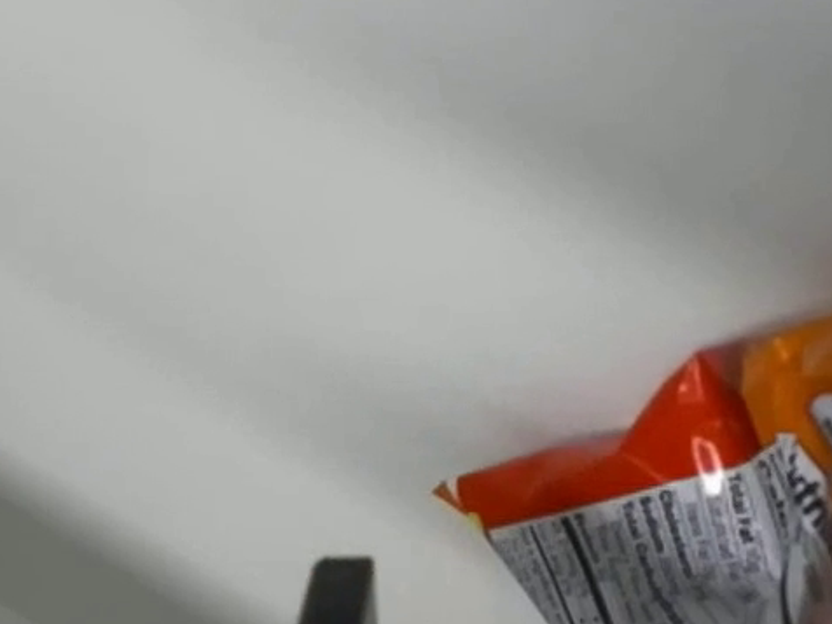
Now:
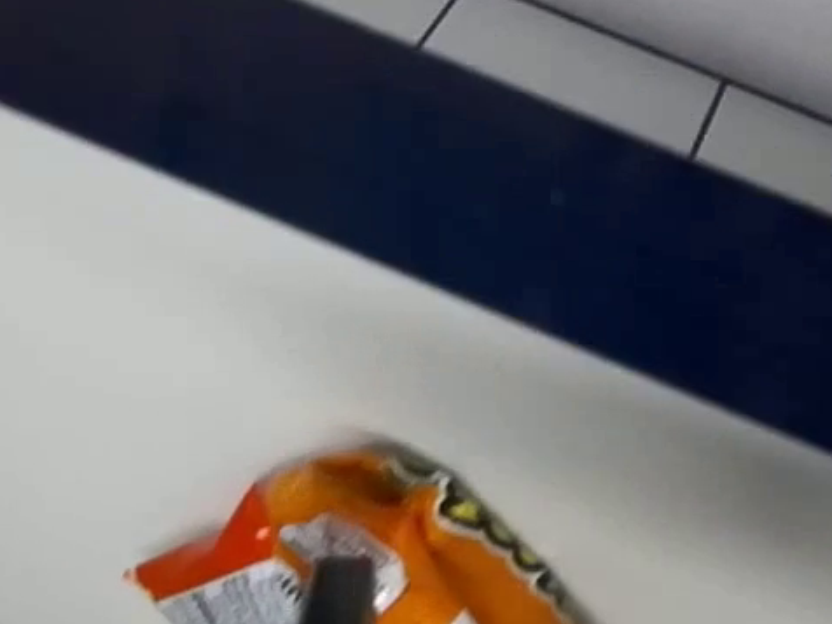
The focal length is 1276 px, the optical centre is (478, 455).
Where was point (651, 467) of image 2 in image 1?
out of view
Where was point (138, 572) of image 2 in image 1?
[460, 487]
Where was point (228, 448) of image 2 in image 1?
[654, 303]
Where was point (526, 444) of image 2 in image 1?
out of view
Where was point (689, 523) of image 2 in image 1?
out of view
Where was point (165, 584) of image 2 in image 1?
[504, 507]
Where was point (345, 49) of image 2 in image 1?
out of view
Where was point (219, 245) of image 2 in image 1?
out of view
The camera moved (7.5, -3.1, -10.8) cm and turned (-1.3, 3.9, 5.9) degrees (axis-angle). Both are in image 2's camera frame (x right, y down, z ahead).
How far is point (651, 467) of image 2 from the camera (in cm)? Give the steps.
In image 1: out of view, so can't triangulate
Depth ~ 27.1 cm
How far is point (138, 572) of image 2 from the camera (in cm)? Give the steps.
In image 1: (460, 487)
Lens distortion: small
With the camera's turn undone = (460, 487) rotated by (1.3, -3.9, -5.9) degrees = (375, 464)
Parallax in x = 375 - 138 = 237 px
Pixels from centre = 375 - 478 = -103 px
Depth = (focal length * move right - pixels from centre * move ahead) / parallax = (1276 * 7.5 - (-103) * (-10.8)) / 237 = (9570 - 1112.4) / 237 = 8457.6 / 237 = 35.7 cm
